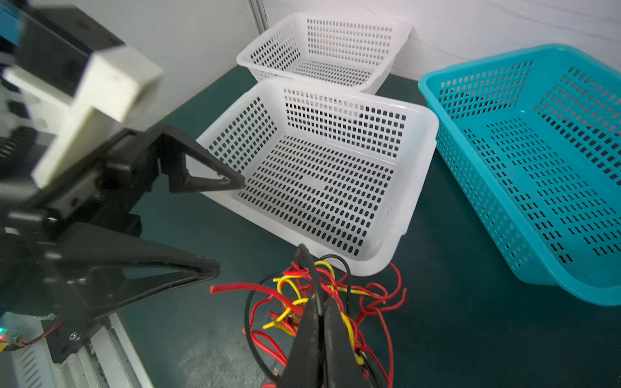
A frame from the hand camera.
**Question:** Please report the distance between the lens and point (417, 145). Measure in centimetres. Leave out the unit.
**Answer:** 35

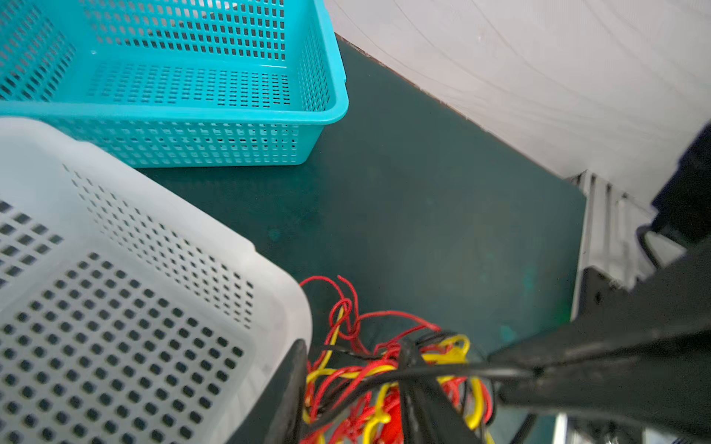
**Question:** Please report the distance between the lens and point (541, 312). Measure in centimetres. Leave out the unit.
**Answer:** 31

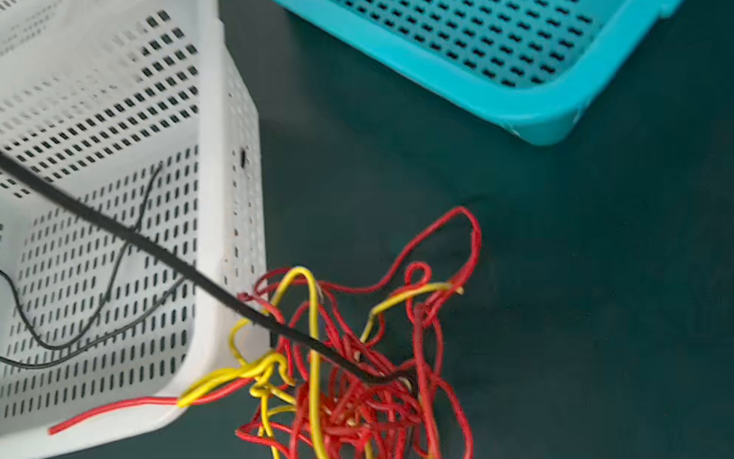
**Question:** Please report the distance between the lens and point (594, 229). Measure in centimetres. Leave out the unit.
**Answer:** 27

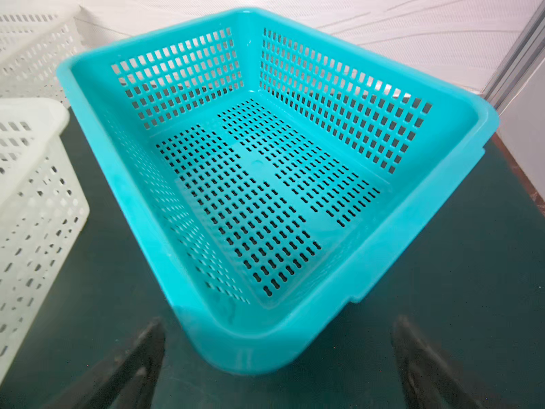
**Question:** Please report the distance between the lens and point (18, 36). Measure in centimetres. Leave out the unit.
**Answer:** 41

